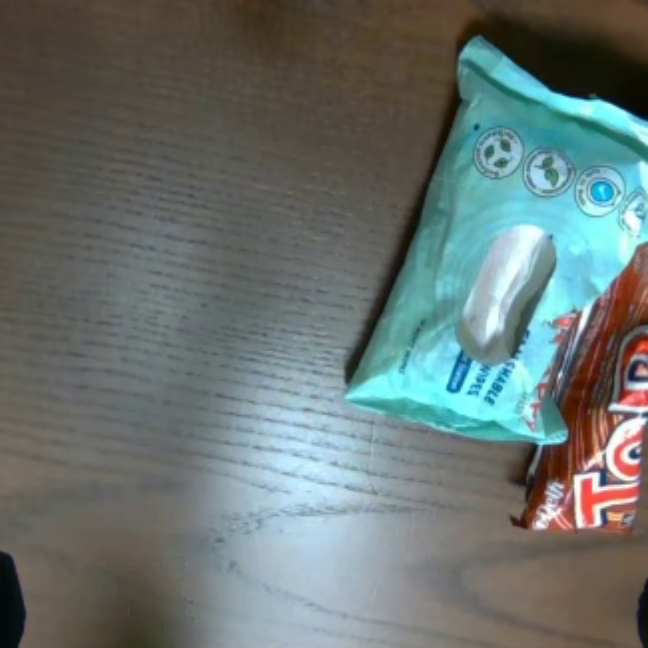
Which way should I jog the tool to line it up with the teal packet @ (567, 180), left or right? Right.
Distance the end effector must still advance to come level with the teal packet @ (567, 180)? Approximately 4 inches.
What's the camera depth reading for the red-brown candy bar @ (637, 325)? Approximately 8 inches.
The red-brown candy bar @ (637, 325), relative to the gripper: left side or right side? Right.
